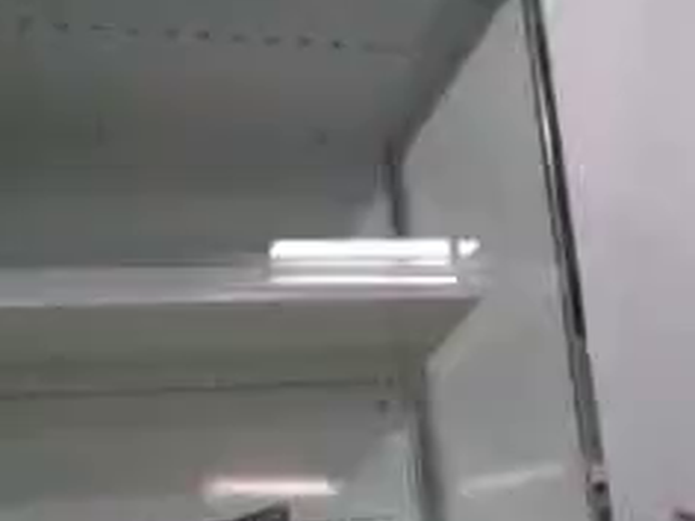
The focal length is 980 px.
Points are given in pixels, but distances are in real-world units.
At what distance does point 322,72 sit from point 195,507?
61.6 centimetres

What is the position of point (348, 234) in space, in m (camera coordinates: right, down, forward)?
(0.006, -0.040, 1.521)

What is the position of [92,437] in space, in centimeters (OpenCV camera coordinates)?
(-33.8, 23.8, 132.5)

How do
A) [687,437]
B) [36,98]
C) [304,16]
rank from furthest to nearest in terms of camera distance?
[687,437] → [36,98] → [304,16]

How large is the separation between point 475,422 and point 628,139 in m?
0.913

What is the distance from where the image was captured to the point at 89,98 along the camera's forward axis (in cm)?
137.4

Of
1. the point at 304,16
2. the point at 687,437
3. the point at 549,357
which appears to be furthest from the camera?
the point at 687,437

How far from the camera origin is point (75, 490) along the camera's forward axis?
1.298 m

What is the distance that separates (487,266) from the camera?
1.132 m

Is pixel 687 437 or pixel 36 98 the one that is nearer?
pixel 36 98

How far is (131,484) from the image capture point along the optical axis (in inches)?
51.82

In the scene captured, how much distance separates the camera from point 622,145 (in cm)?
189.9

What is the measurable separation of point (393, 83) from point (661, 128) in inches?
31.41

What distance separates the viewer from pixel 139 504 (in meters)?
1.310

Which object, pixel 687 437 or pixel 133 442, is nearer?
pixel 133 442

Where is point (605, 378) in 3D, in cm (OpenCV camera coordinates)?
(46.9, 21.4, 172.7)

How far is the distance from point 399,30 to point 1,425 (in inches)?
28.70

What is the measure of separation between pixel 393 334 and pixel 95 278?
398mm

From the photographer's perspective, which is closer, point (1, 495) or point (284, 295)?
point (284, 295)

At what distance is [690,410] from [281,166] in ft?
2.898

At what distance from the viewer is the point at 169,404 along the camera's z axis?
4.461 ft

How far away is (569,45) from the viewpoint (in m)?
1.940

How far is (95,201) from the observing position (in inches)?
56.90
